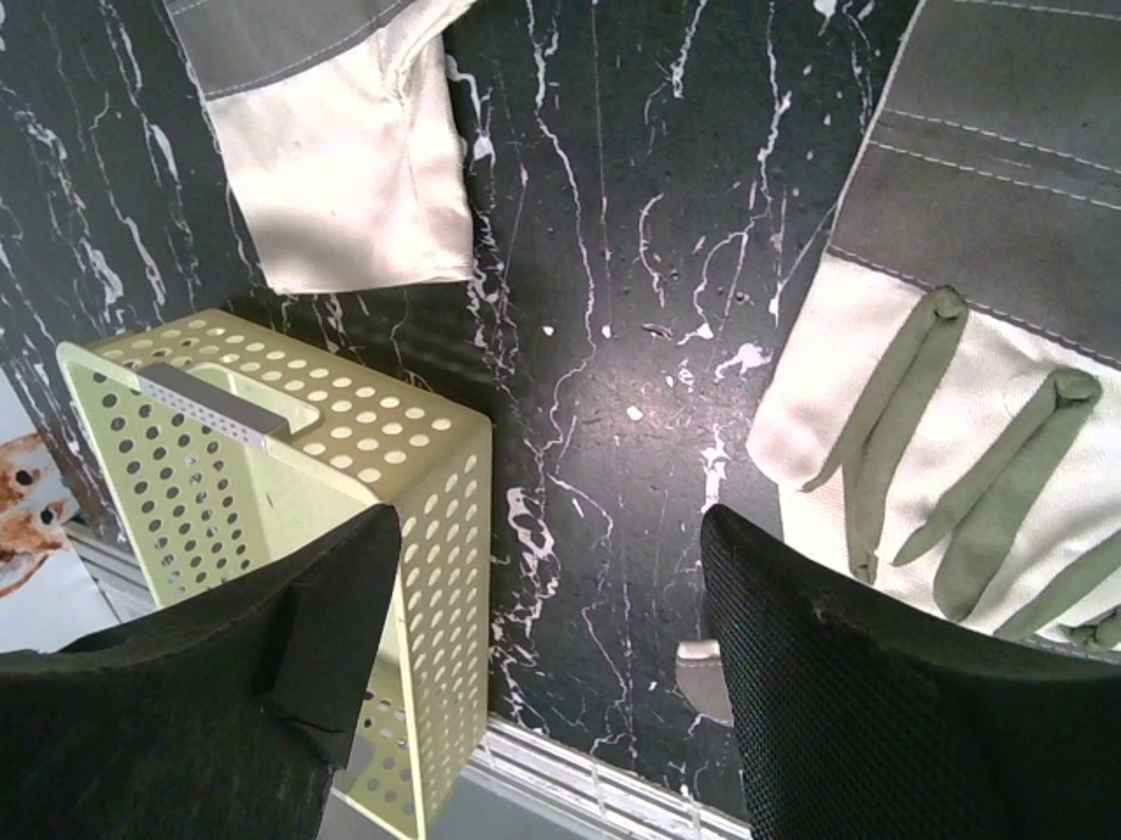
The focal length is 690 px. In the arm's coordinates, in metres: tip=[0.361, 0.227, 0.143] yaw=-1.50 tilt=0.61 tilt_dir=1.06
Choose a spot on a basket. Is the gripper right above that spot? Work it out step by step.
Basket: at (239, 438)
Where the gripper would land: (734, 325)
Error right in the image ≈ -0.172 m
Error up in the image ≈ -0.056 m
Image right, in the arm's axes = (cos(yaw), sin(yaw)) = (cos(-1.50), sin(-1.50)) = (0.071, -0.997)
Image up, in the arm's axes = (-sin(yaw), cos(yaw)) = (0.997, 0.071)
Move = error right × image right + error up × image up = -0.172 × (0.071, -0.997) + (-0.056) × (0.997, 0.071) = (-0.068, 0.168) m
New position = tip + move = (0.361, 0.227) + (-0.068, 0.168) = (0.293, 0.395) m
Distance to move = √((-0.068)² + 0.168²) = 0.181 m
Lined up (within 0.02 m)? 0.181 ≥ 0.02, so no
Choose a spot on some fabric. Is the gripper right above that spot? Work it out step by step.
Fabric: at (324, 95)
Where the gripper would land: (734, 325)
Error right in the image ≈ -0.171 m
Error up in the image ≈ 0.066 m
Image right, in the arm's axes = (cos(yaw), sin(yaw)) = (cos(-1.50), sin(-1.50)) = (0.071, -0.997)
Image up, in the arm's axes = (-sin(yaw), cos(yaw)) = (0.997, 0.071)
Move = error right × image right + error up × image up = -0.171 × (0.071, -0.997) + 0.066 × (0.997, 0.071) = (0.054, 0.175) m
New position = tip + move = (0.361, 0.227) + (0.054, 0.175) = (0.415, 0.402) m
Distance to move = √(0.054² + 0.175²) = 0.183 m
Lined up (within 0.02 m)? 0.183 ≥ 0.02, so no
